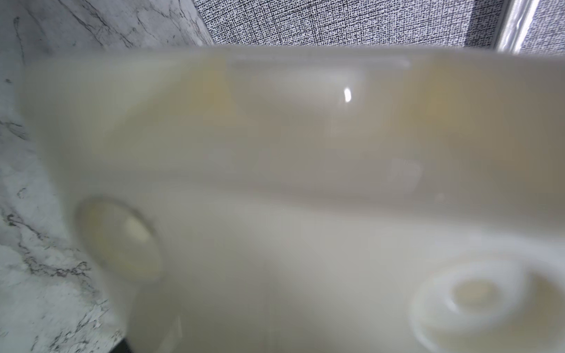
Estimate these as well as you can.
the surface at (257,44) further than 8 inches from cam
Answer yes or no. Yes
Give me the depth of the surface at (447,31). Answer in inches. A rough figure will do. It's 16 inches away.
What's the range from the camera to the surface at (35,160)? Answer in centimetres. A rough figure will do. 20 centimetres or so.
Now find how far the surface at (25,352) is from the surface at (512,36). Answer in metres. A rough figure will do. Straight line: 0.68 metres.
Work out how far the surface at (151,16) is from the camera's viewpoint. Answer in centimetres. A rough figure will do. 30 centimetres from the camera.
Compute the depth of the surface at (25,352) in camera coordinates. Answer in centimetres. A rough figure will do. The depth is 19 centimetres.
